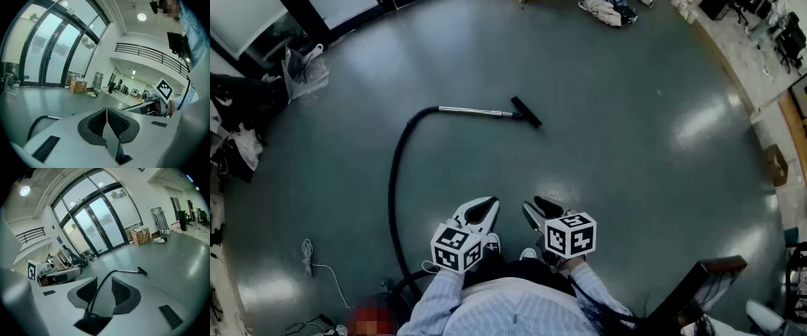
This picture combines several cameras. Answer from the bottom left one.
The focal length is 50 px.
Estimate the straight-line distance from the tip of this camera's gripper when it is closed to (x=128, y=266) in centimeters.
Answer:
121.2

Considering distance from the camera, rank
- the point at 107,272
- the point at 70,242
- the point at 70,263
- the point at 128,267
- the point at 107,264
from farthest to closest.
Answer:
the point at 70,242, the point at 70,263, the point at 107,264, the point at 107,272, the point at 128,267

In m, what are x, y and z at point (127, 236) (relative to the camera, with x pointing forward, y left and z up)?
(2.123, -1.022, 0.765)

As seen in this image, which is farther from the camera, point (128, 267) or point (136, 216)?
point (136, 216)

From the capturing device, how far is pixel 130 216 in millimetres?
1615

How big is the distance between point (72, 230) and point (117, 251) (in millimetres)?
2375

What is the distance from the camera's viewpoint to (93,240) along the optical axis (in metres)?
2.204

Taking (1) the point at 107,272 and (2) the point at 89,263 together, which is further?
(2) the point at 89,263

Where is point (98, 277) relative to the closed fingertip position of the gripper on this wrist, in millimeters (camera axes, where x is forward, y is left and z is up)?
(1206, 203, -629)

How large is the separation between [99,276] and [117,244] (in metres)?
1.554

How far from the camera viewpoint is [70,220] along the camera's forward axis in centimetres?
184.1

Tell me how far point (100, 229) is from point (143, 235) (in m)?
1.653

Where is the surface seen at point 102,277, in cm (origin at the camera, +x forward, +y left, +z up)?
(124.5, 8.4, -64.4)

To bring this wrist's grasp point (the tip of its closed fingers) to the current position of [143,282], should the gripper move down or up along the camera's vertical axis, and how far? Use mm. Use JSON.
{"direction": "down", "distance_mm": 448}

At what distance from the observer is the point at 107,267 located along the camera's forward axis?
1516mm

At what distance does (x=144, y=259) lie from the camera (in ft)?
3.338

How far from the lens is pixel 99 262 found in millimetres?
2043

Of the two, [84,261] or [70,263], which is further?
[84,261]

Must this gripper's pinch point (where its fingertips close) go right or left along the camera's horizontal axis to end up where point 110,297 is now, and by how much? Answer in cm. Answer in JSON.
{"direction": "right", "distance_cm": 10.2}

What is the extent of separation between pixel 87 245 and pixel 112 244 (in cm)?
121.6

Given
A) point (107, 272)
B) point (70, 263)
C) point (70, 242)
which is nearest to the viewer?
point (107, 272)

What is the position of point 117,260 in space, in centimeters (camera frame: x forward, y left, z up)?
(155.2, -38.1, -23.8)

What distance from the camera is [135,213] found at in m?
1.509

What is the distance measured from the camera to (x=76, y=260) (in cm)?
216.9

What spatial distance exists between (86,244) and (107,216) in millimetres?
1597

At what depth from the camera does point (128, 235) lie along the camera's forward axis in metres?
2.100

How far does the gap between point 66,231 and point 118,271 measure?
2977 mm
